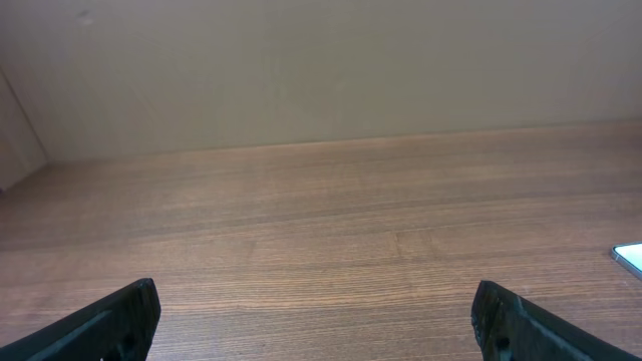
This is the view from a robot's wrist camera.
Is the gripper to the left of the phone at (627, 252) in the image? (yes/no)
yes
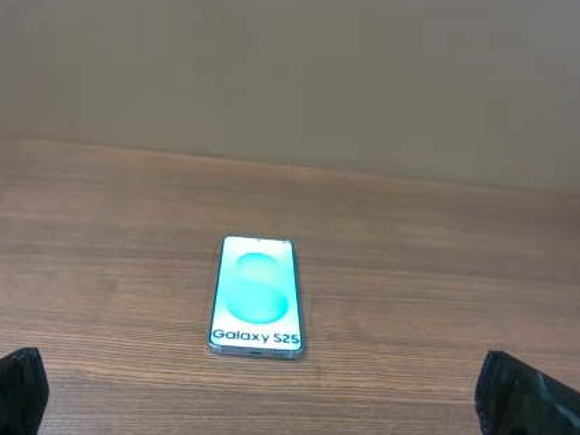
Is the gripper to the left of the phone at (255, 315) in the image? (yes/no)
no
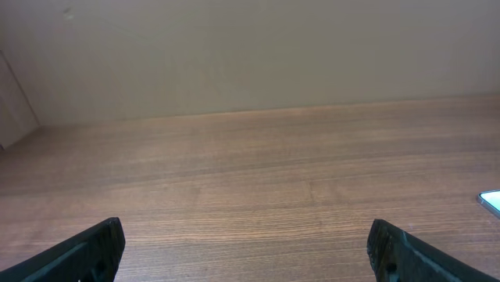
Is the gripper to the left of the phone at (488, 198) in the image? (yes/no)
yes
